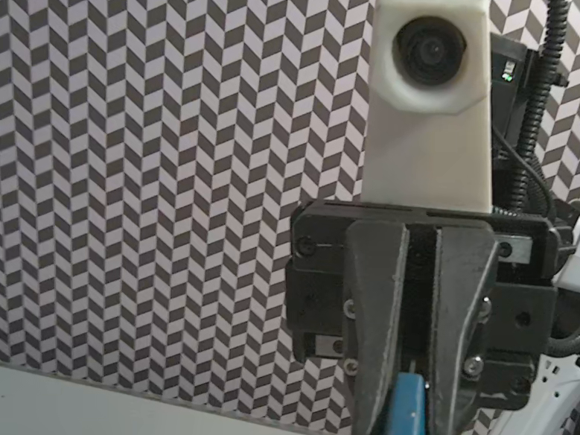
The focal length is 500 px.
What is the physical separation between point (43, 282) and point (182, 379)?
0.25 m

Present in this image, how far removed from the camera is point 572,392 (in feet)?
1.40

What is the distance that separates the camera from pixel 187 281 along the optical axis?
0.81 meters

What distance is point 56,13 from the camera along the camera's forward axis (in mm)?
743

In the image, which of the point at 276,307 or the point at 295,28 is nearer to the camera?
the point at 295,28

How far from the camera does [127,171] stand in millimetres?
786

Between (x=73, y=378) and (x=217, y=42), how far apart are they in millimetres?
512

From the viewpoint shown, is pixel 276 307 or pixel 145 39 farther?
pixel 276 307

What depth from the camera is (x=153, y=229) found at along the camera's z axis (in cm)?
80.2

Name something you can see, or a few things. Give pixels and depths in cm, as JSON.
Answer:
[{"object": "blue padlock", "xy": [405, 424], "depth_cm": 10.3}]

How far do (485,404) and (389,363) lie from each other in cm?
6.9

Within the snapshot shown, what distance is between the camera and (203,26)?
70.3 centimetres

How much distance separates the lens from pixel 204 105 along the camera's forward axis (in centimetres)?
73.2

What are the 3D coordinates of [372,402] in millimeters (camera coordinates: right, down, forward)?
(20, 41, 112)

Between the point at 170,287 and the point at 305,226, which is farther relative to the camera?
the point at 170,287

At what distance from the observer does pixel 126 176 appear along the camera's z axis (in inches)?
31.03

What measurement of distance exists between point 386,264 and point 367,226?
1.8 cm

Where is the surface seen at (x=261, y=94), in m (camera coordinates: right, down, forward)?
(-0.026, -0.148, 0.709)
